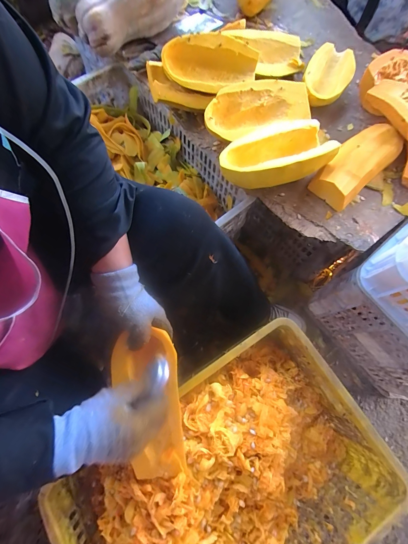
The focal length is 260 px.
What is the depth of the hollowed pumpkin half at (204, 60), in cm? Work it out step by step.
Opposite edges: (161, 60), (258, 60)
Real size ≈ 19.9 cm
Size in pixels = 258 − 161 = 97 px
Depth = focal length × real size / size in pixels = 260 × 19.9 / 97 = 53.3 cm
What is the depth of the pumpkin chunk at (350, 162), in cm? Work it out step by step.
Opposite edges: (319, 198), (392, 126)
Real size ≈ 21.1 cm
Size in pixels = √((392 − 319)² + (198 − 126)²) = 103 px
Depth = focal length × real size / size in pixels = 260 × 21.1 / 103 = 53.3 cm
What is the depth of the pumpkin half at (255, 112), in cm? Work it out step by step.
Opposite edges: (204, 122), (307, 92)
Real size ≈ 22.6 cm
Size in pixels = √((307 − 204)² + (122 − 92)²) = 107 px
Depth = focal length × real size / size in pixels = 260 × 22.6 / 107 = 54.9 cm
